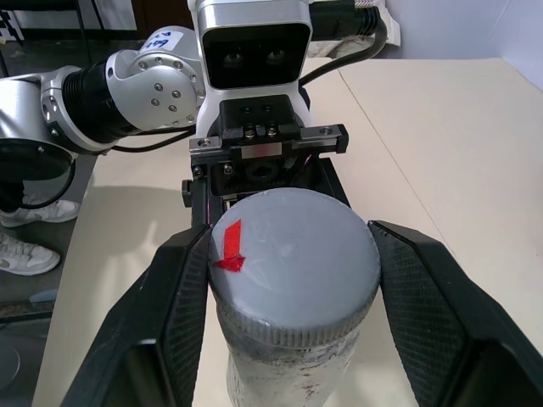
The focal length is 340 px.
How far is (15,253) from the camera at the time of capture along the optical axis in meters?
1.044

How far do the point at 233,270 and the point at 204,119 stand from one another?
105mm

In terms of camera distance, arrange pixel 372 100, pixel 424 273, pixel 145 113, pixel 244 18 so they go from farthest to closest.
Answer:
pixel 372 100 → pixel 145 113 → pixel 244 18 → pixel 424 273

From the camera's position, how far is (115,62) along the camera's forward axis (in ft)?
0.702

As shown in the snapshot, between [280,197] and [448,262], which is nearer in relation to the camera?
[448,262]

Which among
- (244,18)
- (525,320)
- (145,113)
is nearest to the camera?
(244,18)

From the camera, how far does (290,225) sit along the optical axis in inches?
3.68

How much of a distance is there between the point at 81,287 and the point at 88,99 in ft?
0.567

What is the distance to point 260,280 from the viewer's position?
0.274ft

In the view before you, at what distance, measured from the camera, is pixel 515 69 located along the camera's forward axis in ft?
2.234

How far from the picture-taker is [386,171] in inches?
16.96

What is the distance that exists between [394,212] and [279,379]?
32.6 cm

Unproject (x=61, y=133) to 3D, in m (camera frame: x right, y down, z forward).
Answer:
(-0.146, -0.047, 0.241)

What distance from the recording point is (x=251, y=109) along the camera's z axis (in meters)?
0.149

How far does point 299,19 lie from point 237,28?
0.025m

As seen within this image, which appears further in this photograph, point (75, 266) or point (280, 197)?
point (75, 266)

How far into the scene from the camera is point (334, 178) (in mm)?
160

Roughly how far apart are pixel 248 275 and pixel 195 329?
18 mm

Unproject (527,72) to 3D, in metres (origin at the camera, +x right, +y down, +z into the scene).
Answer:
(0.557, -0.262, 0.683)

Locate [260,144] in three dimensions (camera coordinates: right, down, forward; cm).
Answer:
(-0.1, -2.3, 14.1)

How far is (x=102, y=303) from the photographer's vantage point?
0.964 feet

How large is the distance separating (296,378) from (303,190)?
55 millimetres

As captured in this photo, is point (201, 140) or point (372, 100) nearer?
point (201, 140)
